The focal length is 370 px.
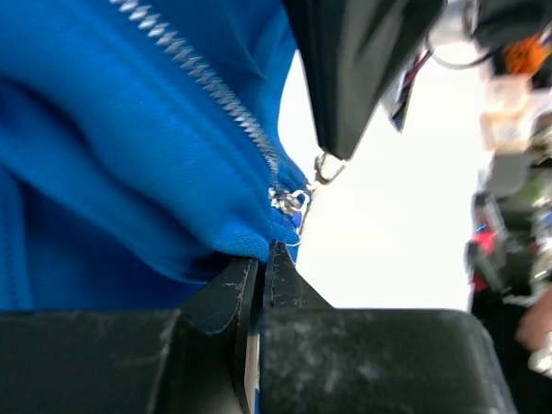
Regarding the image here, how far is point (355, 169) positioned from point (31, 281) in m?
0.279

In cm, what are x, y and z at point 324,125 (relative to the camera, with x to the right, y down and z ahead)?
(2.0, -3.5, 15.4)

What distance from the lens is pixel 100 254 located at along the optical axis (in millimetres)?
168

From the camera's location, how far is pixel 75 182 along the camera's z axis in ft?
0.397

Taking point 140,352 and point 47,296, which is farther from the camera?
point 47,296

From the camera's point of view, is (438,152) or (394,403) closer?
(394,403)

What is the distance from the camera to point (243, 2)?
0.206 metres

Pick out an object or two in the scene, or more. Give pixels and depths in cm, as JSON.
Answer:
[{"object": "zipper slider", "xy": [287, 201], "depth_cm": 16.8}]

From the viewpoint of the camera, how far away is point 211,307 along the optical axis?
0.269ft

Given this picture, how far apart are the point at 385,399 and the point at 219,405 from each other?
0.152 ft

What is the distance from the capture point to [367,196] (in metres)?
0.375

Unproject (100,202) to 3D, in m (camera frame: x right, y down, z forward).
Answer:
(-0.059, -0.001, 0.123)

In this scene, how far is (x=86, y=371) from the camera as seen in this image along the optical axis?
0.102 ft

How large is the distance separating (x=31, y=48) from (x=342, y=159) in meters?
0.116

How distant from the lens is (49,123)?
11.7 cm

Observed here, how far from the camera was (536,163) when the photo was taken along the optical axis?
5.556 m

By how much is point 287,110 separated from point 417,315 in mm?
258

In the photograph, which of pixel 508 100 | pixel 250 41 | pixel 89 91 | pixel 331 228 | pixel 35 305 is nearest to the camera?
pixel 89 91
